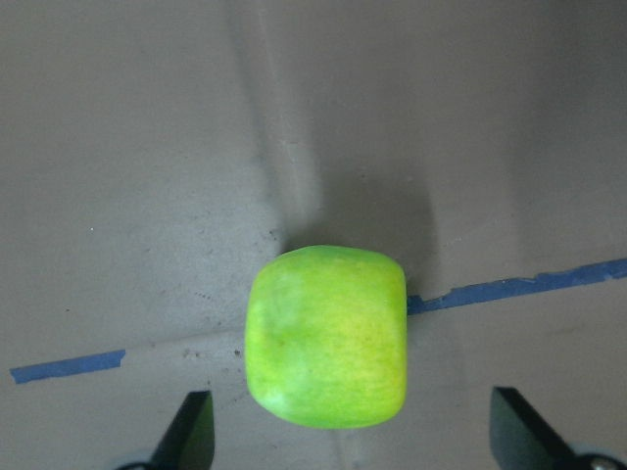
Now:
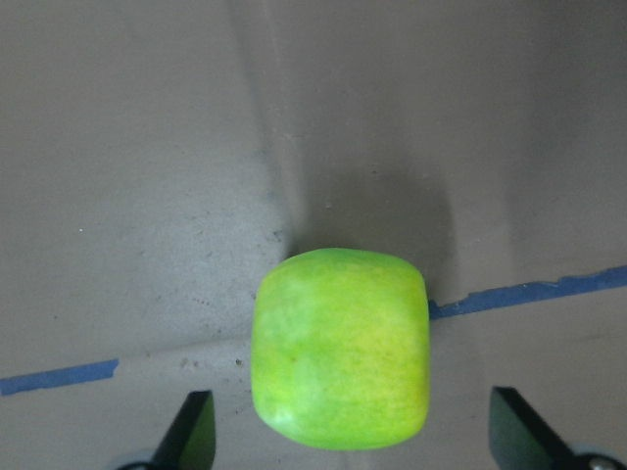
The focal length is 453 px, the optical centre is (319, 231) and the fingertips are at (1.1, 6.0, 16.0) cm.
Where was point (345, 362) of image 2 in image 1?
[328, 346]
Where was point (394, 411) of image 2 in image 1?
[373, 391]
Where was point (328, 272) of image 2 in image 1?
[315, 266]
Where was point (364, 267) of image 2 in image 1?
[348, 262]
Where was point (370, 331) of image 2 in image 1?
[351, 318]
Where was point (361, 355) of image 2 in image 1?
[342, 340]
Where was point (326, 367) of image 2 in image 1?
[311, 350]
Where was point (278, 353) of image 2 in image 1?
[269, 338]
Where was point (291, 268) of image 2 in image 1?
[282, 263]
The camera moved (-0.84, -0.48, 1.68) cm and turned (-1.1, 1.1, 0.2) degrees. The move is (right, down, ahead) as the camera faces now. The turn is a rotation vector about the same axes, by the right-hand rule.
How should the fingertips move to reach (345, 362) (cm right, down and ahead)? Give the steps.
In image 1: (328, 346)
Lens distortion: small
Corrected for the turn = (328, 346) rotated by (1.1, -1.1, -0.2) degrees = (320, 337)
Parallax in x = 320 - 345 = -25 px
Pixels from centre = 320 - 319 = 1 px
Depth = (focal length * move right - pixels from centre * move ahead) / parallax = (453 * (-0.84) - 1 * 1.68) / (-25) = (-380.52 - 1.68) / (-25) = -382.2 / (-25) = 15.3 cm
Right of the camera = (x - centre x) * depth / focal length = (345 - 319) * 15.3 / 453 = 0.9 cm
Down from the camera = (y - centre y) * depth / focal length = (362 - 231) * 15.3 / 453 = 4.4 cm
From the fingertips = (right, down, depth) - fingertips = (0.9, 4.4, 15.3) - (1.1, 6.0, 16.0) = (-0.2, -1.6, -0.7) cm
If I closed now, would that point be between the fingertips? maybe
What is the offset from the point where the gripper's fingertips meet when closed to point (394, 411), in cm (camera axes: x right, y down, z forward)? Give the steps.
In image 1: (373, 391)
Lens distortion: small
Corrected for the turn = (373, 391) rotated by (1.1, -1.1, -0.2) degrees = (364, 381)
Parallax in x = 364 - 394 = -30 px
Pixels from centre = 364 - 319 = 45 px
Depth = (focal length * move right - pixels from centre * move ahead) / parallax = (453 * (-0.84) - 45 * 1.68) / (-30) = (-380.52 - 75.6) / (-30) = -456.12 / (-30) = 15.2 cm
Right of the camera = (x - centre x) * depth / focal length = (394 - 319) * 15.2 / 453 = 2.5 cm
Down from the camera = (y - centre y) * depth / focal length = (411 - 231) * 15.2 / 453 = 6.0 cm
From the fingertips = (right, down, depth) - fingertips = (2.5, 6.0, 15.2) - (1.1, 6.0, 16.0) = (1.4, 0.0, -0.8) cm
If I closed now, would that point be between the fingertips? yes
